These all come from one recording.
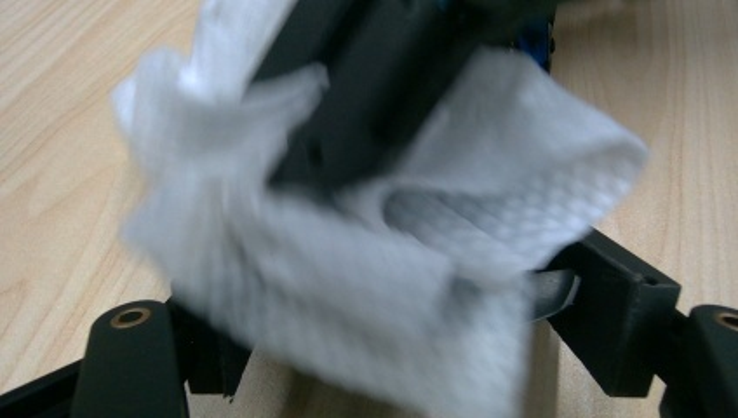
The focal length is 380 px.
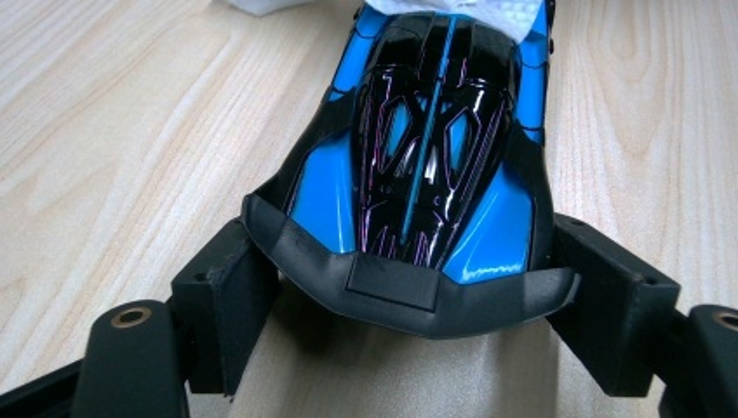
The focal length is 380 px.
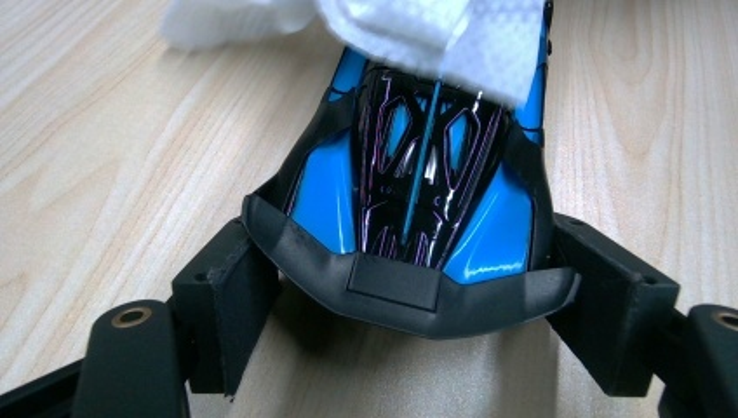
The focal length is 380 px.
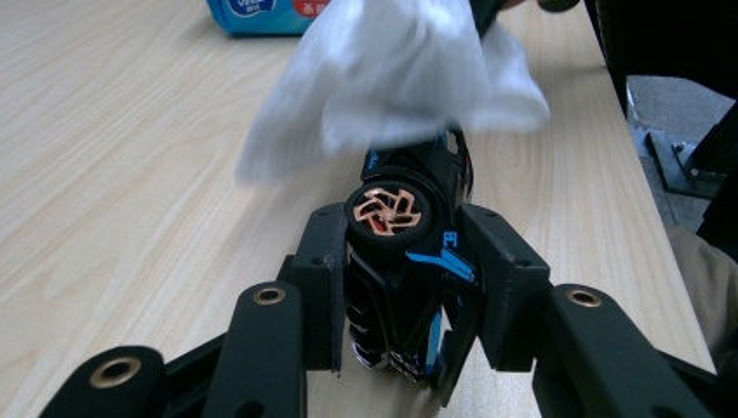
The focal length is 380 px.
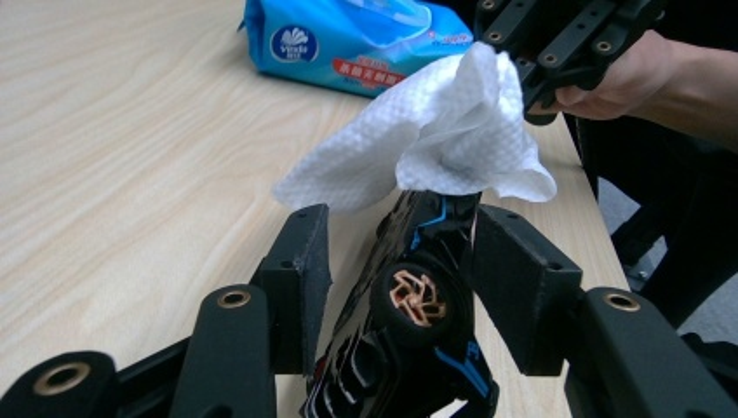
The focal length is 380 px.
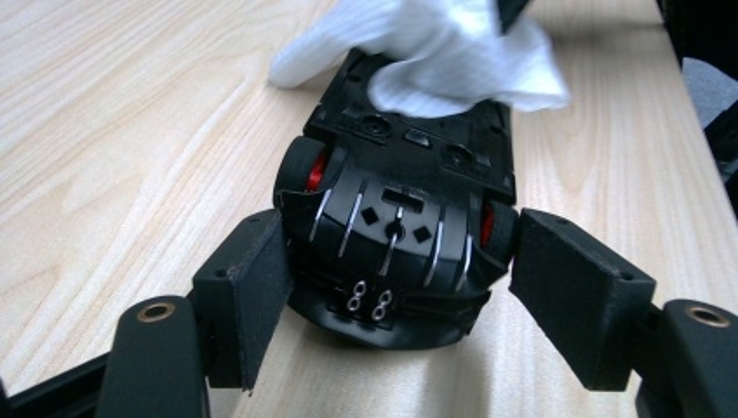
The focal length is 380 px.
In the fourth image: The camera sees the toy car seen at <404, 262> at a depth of 9cm.
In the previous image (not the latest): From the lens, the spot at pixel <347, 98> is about 32cm away.
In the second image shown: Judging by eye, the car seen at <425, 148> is 8cm from the camera.
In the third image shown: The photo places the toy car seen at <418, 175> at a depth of 9cm.
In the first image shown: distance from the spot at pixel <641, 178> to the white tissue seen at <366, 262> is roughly 11cm
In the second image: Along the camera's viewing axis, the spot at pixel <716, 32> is 16cm out.
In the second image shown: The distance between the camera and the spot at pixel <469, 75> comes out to 8cm.
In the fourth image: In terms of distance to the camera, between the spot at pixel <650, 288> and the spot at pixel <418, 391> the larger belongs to the spot at pixel <650, 288>.
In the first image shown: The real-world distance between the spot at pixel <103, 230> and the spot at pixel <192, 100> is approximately 8cm.
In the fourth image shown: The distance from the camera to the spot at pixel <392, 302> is 9cm.
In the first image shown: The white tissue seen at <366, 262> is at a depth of 6cm.
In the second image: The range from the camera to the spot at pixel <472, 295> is 7cm.
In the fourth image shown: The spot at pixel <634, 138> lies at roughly 129cm from the camera.
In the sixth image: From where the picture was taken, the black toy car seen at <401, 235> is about 8cm away.
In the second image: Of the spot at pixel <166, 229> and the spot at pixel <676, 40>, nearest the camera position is the spot at pixel <166, 229>.
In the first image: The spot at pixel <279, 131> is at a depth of 6cm.
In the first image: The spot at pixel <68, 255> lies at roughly 11cm from the camera.
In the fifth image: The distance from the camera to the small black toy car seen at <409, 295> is 8cm.
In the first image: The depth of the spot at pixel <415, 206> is 7cm.
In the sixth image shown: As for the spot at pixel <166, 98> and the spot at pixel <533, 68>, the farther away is the spot at pixel <166, 98>.
